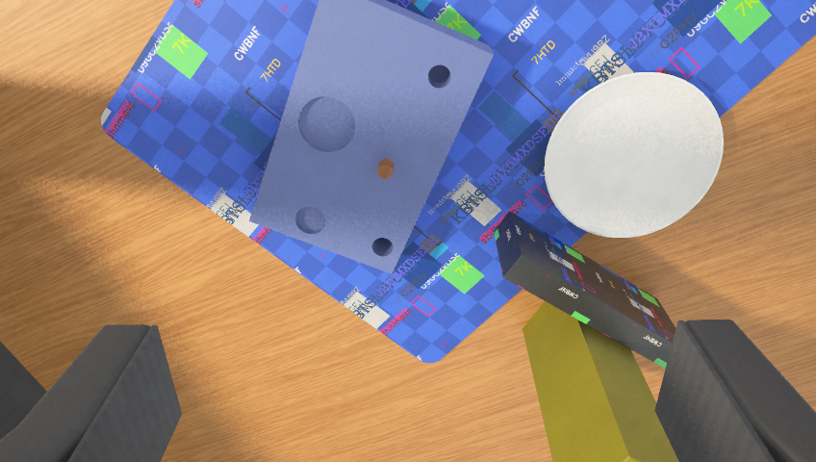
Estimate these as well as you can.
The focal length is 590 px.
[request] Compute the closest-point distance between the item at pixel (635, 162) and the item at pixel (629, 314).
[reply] ~0.023 m
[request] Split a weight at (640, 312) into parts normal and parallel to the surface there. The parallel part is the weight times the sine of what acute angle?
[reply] ~90°
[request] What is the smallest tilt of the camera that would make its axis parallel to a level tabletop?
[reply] ~63°
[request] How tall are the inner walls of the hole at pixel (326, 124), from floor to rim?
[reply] ~0.006 m
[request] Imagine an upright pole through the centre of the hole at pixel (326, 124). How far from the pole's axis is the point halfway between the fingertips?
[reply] ~0.095 m
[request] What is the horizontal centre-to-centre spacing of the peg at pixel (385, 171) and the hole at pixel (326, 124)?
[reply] ~0.055 m
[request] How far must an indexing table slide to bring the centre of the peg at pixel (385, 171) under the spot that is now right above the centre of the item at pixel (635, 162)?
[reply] ~0.196 m
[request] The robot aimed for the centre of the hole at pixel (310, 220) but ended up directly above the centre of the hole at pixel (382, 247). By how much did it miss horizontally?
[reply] ~0.063 m
